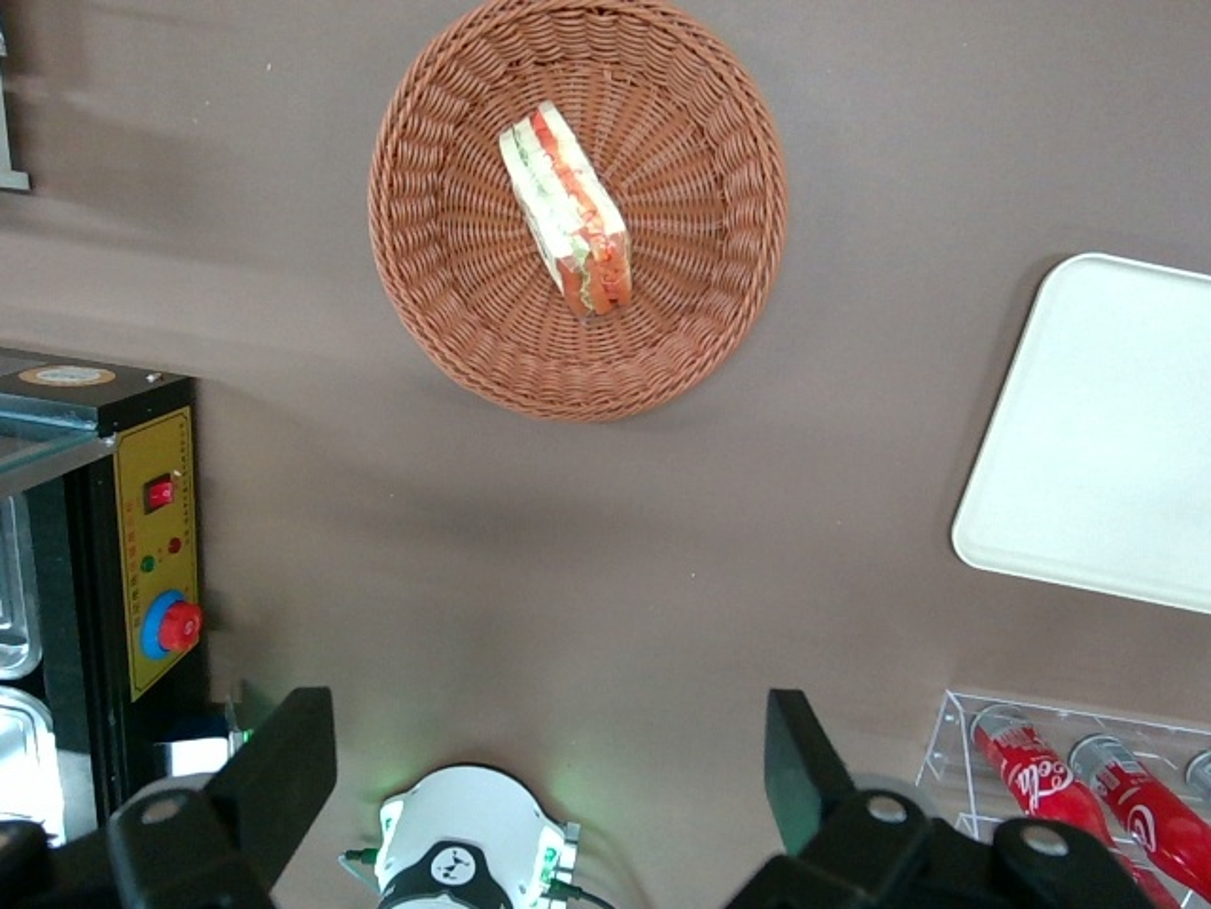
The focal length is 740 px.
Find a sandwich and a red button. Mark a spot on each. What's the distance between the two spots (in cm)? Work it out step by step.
Sandwich: at (574, 218), depth: about 44.9 cm
Red button: at (182, 620), depth: about 61.6 cm
Offset in the image plane: about 44.1 cm
Depth offset = 61.6 - 44.9 = 16.7 cm
Total distance = sqrt(offset in the image plane^2 + depth offset^2) = sqrt(44.1^2 + 16.7^2) = 47.2 cm
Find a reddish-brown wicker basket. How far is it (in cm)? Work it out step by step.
Pixel: (670, 122)
Opposite edges: (369, 210), (786, 210)
Size in the image = 786 - 369 = 417 px
Real size: about 29.3 cm
Depth = focal length * real size / size in the image = 740 * 29.3 / 417 = 52.0 cm
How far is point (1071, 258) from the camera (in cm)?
55.0
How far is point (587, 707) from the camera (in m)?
0.699
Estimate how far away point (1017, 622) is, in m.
0.649
